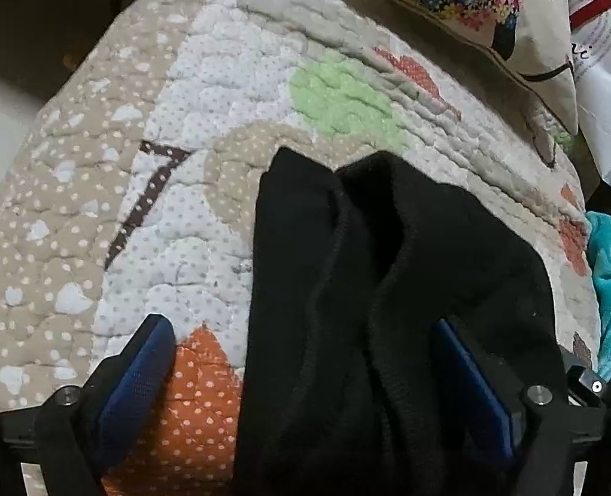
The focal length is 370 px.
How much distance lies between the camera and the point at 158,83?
6.54 inches

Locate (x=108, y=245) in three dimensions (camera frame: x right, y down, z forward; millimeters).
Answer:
(-76, 0, 128)

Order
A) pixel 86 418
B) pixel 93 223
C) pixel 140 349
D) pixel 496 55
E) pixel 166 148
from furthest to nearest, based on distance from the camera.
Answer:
1. pixel 496 55
2. pixel 166 148
3. pixel 93 223
4. pixel 140 349
5. pixel 86 418

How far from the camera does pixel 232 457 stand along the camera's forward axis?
11.5 centimetres

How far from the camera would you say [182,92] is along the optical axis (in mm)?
168

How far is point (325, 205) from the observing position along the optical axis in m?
0.14

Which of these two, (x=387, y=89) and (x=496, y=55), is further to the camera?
(x=496, y=55)

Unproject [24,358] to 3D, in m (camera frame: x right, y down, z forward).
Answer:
(-0.103, 0.044, 0.102)

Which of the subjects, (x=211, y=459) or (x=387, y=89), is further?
(x=387, y=89)

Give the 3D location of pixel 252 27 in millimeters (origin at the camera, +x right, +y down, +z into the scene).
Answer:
(-35, -145, 210)

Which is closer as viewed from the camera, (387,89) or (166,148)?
(166,148)

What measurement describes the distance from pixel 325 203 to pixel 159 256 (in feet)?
0.22

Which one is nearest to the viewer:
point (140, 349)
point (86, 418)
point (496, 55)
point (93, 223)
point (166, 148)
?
point (86, 418)

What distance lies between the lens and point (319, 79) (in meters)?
0.22

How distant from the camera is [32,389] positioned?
0.321 feet

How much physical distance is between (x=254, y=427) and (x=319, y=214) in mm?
77

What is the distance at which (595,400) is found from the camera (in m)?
0.14

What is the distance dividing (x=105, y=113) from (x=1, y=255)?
0.280 ft

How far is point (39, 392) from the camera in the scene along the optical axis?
9.8 cm

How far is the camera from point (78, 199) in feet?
0.43

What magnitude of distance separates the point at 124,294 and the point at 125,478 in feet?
0.22

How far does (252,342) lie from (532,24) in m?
0.42

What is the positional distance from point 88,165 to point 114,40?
0.377 ft
